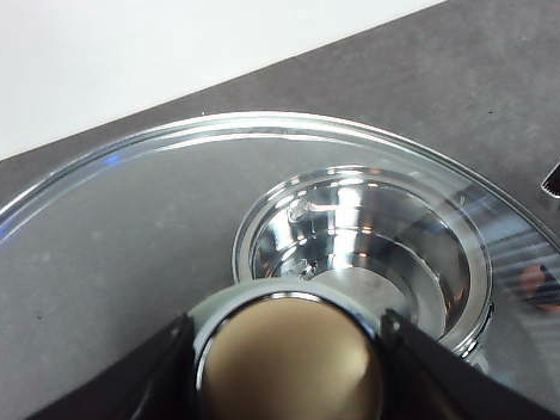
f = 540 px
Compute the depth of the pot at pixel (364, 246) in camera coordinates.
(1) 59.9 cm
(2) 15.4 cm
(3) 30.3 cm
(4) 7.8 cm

1

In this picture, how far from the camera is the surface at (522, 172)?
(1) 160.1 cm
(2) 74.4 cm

2

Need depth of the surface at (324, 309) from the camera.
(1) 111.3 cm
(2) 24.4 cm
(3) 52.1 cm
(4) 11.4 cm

4

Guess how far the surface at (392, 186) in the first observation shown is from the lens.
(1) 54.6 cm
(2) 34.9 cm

1

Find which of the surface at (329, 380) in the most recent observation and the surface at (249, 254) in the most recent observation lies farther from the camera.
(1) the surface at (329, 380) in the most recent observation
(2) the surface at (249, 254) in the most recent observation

2

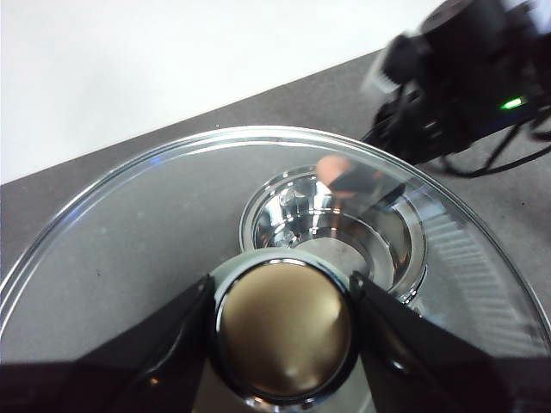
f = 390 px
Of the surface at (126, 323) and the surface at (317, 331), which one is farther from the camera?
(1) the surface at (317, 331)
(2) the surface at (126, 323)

2

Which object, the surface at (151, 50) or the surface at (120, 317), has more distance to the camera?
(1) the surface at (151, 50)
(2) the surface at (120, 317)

1

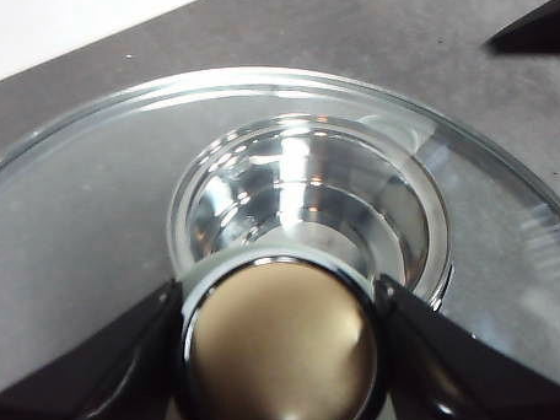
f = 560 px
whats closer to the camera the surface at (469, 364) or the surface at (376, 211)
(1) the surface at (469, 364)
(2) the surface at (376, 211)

1

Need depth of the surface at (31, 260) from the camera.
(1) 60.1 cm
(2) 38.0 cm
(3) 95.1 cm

1

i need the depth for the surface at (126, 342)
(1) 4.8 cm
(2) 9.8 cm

2

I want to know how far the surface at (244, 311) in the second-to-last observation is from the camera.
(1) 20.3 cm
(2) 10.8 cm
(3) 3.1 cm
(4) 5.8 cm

2

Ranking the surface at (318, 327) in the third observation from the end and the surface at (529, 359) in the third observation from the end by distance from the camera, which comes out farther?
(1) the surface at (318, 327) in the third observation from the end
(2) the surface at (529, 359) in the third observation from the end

2

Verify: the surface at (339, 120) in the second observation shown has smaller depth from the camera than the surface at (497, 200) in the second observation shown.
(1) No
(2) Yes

1

